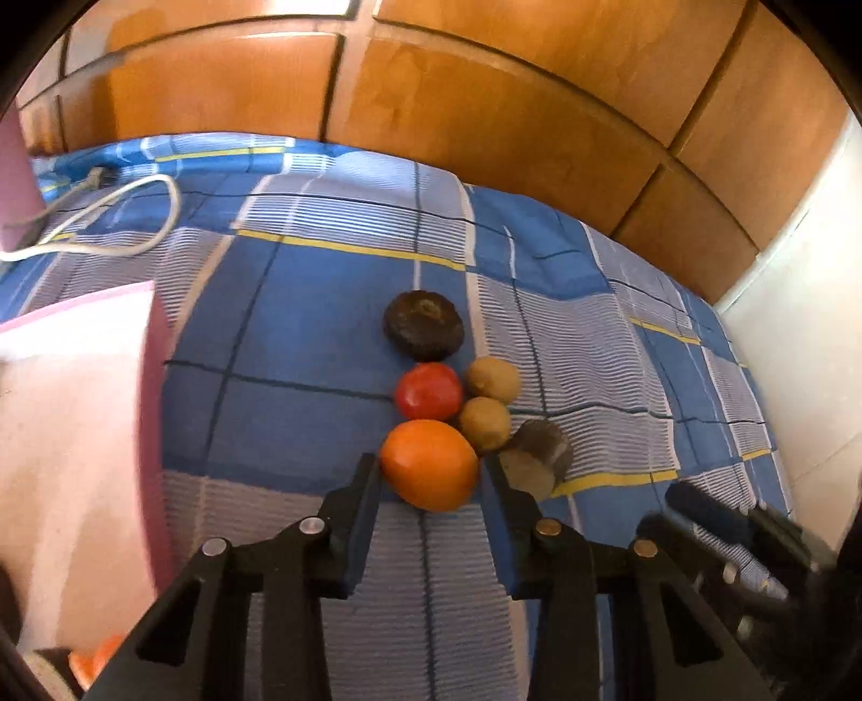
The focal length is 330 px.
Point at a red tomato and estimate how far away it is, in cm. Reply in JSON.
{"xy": [429, 391], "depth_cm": 14.7}
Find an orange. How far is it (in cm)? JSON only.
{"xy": [430, 464], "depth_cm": 11.6}
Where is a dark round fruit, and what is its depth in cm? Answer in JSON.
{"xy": [424, 325], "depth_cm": 16.8}
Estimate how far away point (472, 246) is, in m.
0.240
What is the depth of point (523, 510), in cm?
8.5
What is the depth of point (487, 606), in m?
0.116
